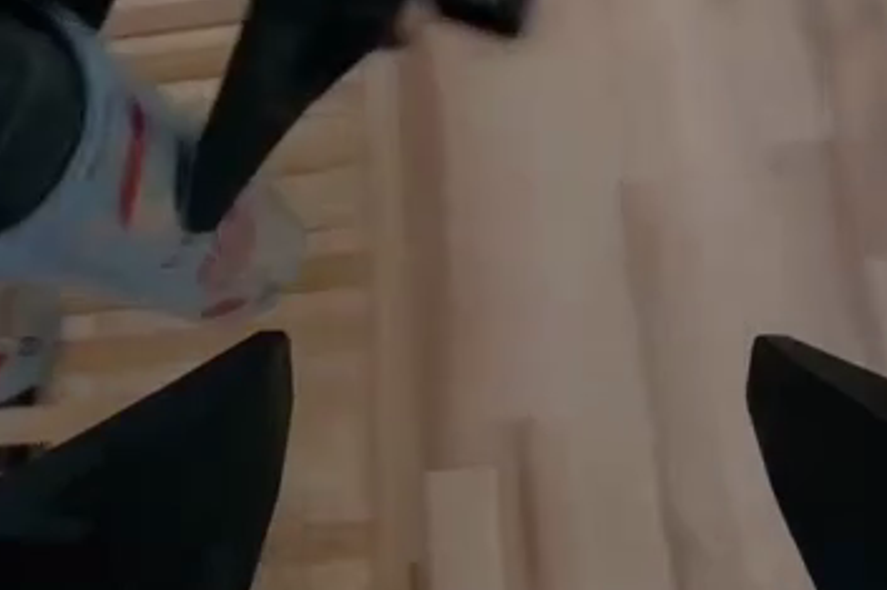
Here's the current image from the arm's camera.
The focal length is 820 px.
Q1. Compared with the jaws, is the white canned beverage seen at (x=1, y=156) on the left or the right?
A1. Left

Q2. Can you tell how far the white canned beverage seen at (x=1, y=156) is from the camera?
A2. About 14.8cm

